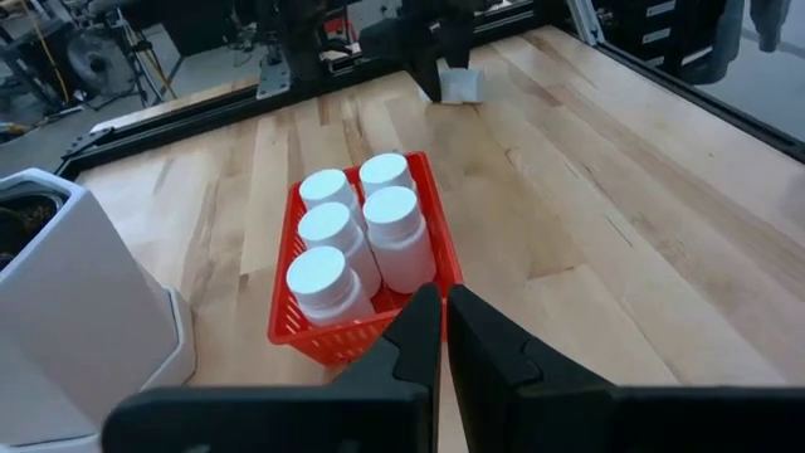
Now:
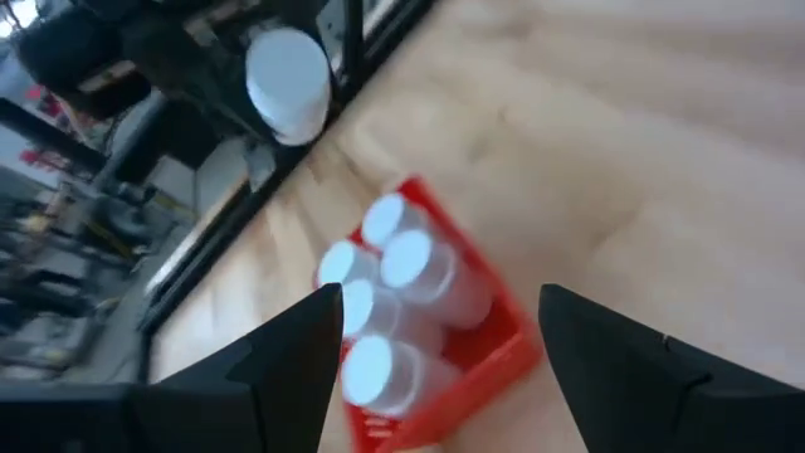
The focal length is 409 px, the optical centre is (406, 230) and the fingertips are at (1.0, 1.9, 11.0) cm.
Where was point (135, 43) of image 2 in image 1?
out of view
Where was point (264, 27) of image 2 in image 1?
out of view
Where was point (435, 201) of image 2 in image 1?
[431, 180]
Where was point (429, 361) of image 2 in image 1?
[361, 294]
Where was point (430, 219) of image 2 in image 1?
[418, 192]
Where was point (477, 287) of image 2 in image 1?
[426, 260]
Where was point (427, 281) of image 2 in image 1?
[394, 232]
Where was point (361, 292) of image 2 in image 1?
[338, 213]
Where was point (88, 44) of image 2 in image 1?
out of view
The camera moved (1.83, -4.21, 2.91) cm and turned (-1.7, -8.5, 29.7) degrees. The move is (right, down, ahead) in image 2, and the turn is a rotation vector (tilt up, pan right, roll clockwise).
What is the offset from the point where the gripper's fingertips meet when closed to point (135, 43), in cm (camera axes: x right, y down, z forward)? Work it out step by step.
In image 1: out of view, so can't triangulate
Depth ≈ 19.3 cm
Right of the camera ≈ -13.0 cm
Down from the camera ≈ -9.0 cm
Offset = (right, down, depth) − fingertips = (-13.0, -9.0, 19.3) − (1.0, 1.9, 11.0) = (-14.0, -10.9, 8.3) cm
Is that point where the fingertips would close? no
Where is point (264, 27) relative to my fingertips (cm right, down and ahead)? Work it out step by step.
In image 1: out of view, so can't triangulate
Depth ≈ 22.4 cm
Right of the camera ≈ -7.8 cm
Down from the camera ≈ -11.3 cm
Offset = (right, down, depth) − fingertips = (-7.8, -11.3, 22.4) − (1.0, 1.9, 11.0) = (-8.8, -13.2, 11.4) cm
Is that point where the fingertips would close? no
